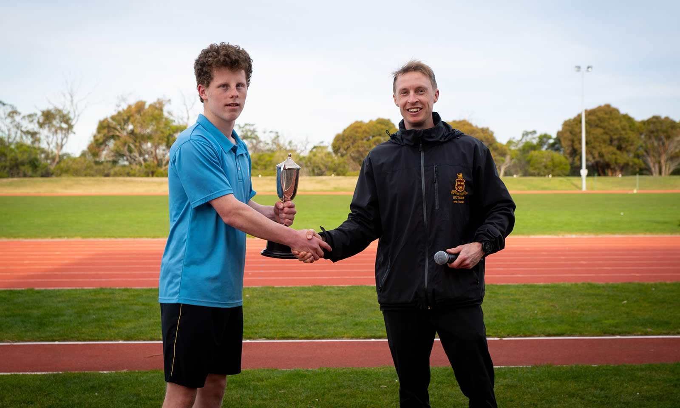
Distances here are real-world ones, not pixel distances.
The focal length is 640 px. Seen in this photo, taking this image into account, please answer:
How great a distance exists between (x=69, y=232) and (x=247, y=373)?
1498 centimetres

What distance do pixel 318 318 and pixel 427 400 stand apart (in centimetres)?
415

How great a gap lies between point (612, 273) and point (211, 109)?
9337 millimetres

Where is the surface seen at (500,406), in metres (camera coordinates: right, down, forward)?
(1.09, 1.37, 4.32)

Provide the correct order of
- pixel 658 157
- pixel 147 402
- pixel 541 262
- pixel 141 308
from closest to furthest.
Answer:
pixel 147 402, pixel 141 308, pixel 541 262, pixel 658 157

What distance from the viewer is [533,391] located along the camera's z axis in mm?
4605

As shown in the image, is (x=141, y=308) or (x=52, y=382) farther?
(x=141, y=308)

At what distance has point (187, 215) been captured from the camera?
2.83m

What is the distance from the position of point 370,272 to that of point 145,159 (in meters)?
57.9

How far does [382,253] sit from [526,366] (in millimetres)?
2714

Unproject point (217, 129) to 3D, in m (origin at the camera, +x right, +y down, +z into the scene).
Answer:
(-0.57, -0.35, 2.96)

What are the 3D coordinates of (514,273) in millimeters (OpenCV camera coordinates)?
(2917, 1155, 10641)

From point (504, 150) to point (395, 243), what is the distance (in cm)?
6558

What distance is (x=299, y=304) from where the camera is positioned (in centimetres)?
801

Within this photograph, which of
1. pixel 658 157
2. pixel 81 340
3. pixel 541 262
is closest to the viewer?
pixel 81 340

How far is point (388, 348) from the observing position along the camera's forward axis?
5949mm

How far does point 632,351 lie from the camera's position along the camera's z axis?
18.9ft

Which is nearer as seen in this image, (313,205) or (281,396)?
(281,396)

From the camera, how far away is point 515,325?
22.1 feet

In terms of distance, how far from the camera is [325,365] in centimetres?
550

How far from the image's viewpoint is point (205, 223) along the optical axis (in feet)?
9.29

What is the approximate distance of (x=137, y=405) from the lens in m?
4.34

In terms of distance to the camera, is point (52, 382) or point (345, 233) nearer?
point (345, 233)
